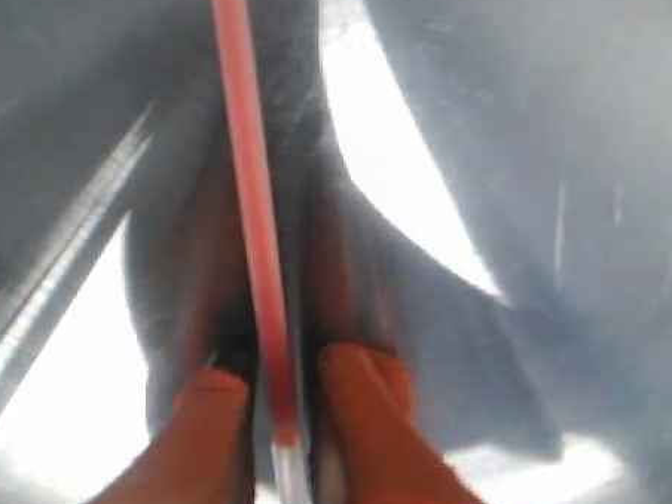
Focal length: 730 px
Roughly how far is point (582,113) from point (91,176) in the actual scene?
Answer: Roughly 7 cm
the depth at point (590,216)?
Answer: Roughly 11 cm
How far does point (202,170) lie from the point of view of this shot?
Answer: Roughly 10 cm
Is point (448,332) or point (367,476) the nearer one?
Answer: Point (367,476)
From this vantage point, how far off is point (393,36)?
Answer: Roughly 10 cm
Work out how far point (91,176) is from the camera's viewpoint.
Answer: Roughly 10 cm
Report the depth value at point (582,113).
Answer: Roughly 10 cm
